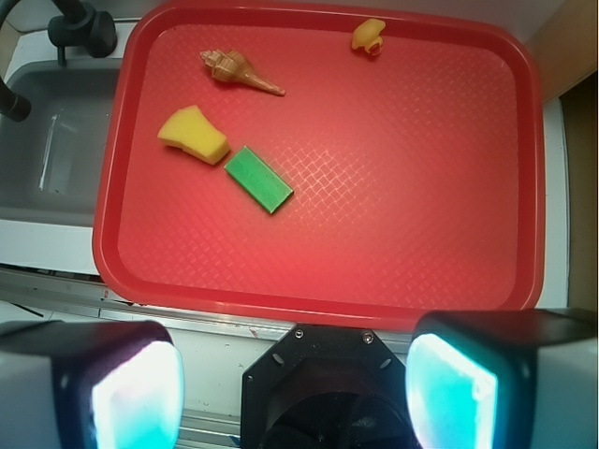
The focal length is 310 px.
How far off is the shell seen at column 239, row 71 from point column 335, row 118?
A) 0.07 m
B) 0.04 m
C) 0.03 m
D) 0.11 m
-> D
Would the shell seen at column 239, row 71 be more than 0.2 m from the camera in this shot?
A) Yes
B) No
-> A
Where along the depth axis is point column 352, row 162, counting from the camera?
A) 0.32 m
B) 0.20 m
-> A
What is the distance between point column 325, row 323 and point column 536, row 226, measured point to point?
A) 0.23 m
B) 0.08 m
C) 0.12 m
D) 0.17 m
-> A
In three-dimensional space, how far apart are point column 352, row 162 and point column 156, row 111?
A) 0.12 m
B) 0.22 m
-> B
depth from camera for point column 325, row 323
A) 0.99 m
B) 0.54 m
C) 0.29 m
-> C
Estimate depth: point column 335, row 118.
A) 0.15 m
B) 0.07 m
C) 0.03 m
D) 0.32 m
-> D
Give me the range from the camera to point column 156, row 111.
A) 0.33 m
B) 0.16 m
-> A
